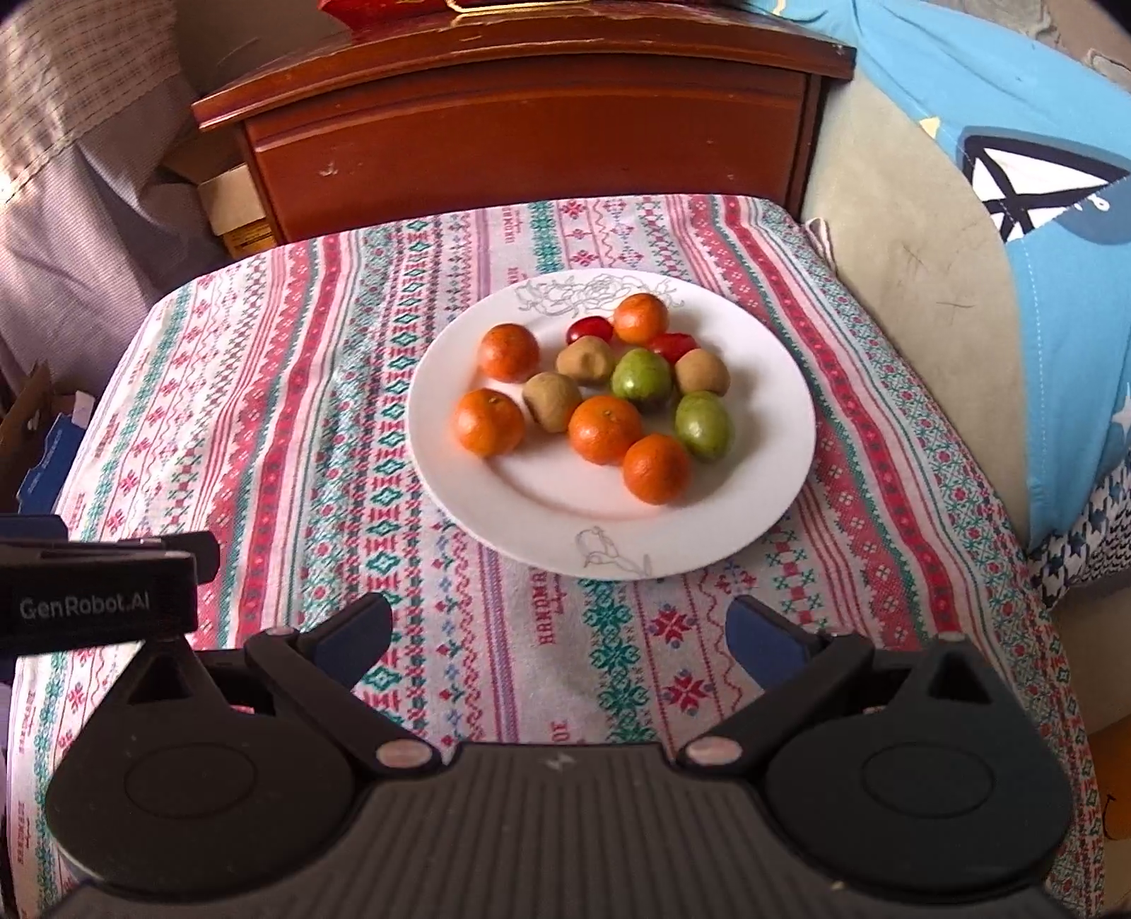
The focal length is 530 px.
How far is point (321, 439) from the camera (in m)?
0.264
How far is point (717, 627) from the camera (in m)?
0.200
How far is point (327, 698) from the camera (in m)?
0.066
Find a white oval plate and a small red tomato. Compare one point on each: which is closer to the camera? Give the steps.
White oval plate: pixel (555, 512), depth ≈ 22.6 cm
Small red tomato: pixel (599, 326), depth ≈ 27.6 cm
Compare the depths: 22.6 < 27.6
Answer: white oval plate
